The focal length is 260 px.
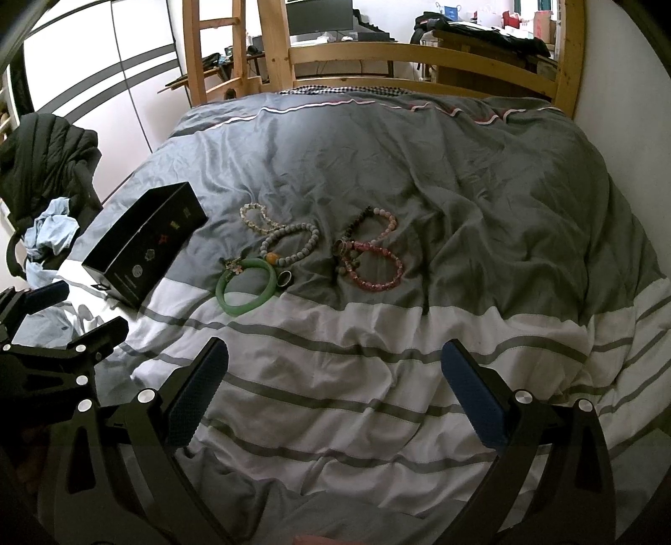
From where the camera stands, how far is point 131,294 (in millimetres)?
233

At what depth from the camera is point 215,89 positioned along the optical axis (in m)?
0.643

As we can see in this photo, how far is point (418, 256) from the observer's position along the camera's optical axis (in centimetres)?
26.9

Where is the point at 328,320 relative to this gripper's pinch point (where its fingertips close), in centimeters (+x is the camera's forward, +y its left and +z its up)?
(10.6, 0.7, -0.9)

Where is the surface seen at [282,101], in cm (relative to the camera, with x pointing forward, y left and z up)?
(56.7, 13.8, 44.7)

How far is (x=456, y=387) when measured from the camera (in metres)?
0.092

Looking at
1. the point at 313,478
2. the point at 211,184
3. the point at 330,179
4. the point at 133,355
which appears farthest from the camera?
the point at 211,184

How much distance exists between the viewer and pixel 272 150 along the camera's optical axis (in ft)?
1.372

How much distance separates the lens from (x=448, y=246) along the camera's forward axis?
0.849 ft

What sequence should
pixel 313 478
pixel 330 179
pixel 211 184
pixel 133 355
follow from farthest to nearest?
pixel 211 184
pixel 330 179
pixel 133 355
pixel 313 478

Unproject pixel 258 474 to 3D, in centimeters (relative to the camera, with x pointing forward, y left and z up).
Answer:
(15.2, 6.1, -16.1)

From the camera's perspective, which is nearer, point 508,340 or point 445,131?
point 508,340

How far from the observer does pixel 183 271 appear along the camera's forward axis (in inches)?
10.66

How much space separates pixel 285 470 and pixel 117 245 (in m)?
0.375

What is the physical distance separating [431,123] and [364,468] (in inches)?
20.77

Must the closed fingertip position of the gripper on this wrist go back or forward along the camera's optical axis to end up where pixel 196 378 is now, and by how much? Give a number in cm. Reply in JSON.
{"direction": "back", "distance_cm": 5.2}

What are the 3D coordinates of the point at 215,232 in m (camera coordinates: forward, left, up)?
(0.307, 0.155, 0.051)

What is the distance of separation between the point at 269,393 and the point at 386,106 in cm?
57.5

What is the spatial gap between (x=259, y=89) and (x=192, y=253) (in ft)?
2.896

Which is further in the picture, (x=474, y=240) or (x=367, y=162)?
(x=367, y=162)

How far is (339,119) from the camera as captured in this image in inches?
18.51

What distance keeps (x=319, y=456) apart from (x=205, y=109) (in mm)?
857

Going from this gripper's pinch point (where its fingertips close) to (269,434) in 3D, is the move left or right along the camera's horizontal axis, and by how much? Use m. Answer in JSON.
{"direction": "left", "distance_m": 0.055}

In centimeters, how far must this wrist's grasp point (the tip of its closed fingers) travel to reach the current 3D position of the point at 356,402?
10.0

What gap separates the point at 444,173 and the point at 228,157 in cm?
37.9

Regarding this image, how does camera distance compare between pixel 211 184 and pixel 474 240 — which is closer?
pixel 474 240

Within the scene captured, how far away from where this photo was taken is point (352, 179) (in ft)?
1.169
